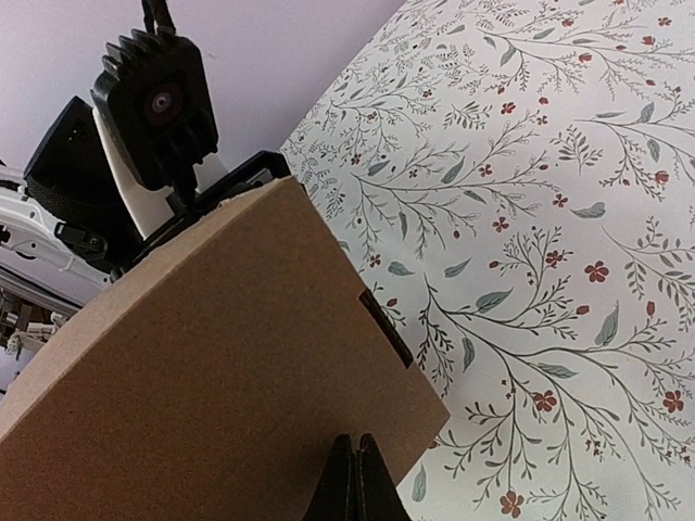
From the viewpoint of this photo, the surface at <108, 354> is 6 cm away.
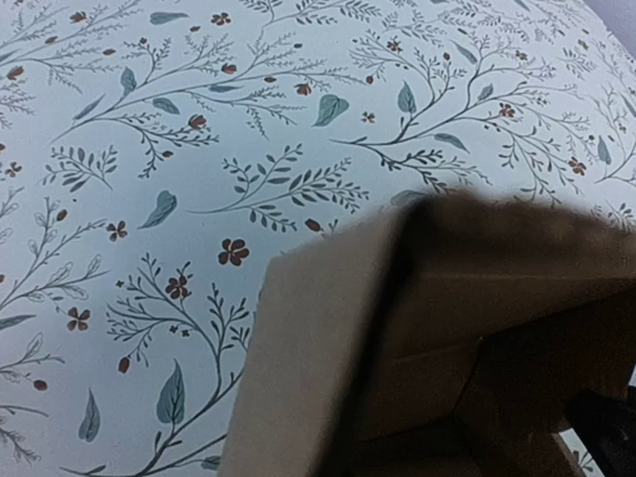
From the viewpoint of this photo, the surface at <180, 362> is 20 cm away.
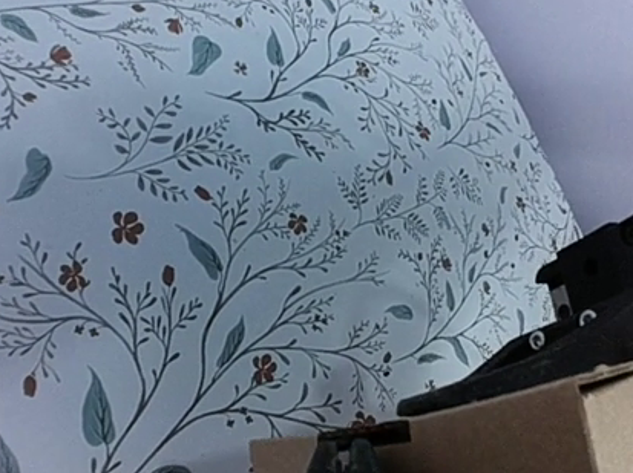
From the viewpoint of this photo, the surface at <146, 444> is 20 cm away.
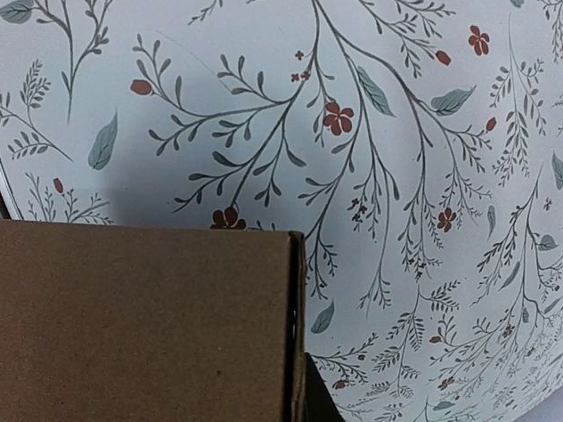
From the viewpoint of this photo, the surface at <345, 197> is 15 cm away.
